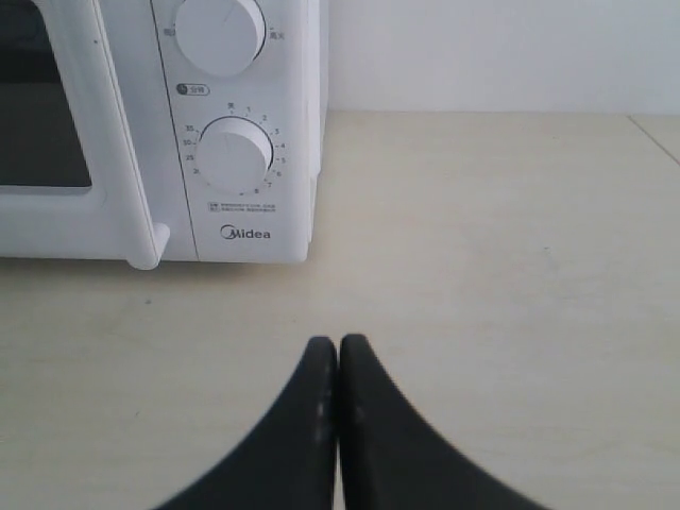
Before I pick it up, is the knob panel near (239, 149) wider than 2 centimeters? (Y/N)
Y
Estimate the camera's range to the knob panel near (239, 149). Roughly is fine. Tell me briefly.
The distance from the camera to the knob panel near (239, 149) is 31 centimeters.
